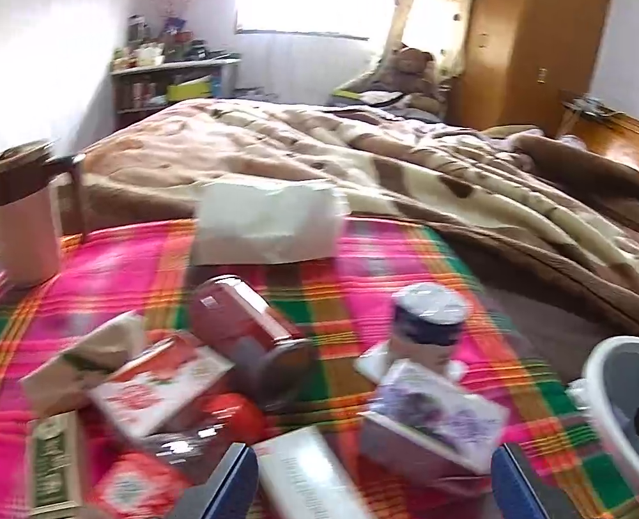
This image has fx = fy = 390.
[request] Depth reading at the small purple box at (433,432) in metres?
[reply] 0.176 meters
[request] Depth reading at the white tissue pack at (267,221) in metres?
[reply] 0.354 meters
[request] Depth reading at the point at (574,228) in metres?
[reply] 0.702 meters
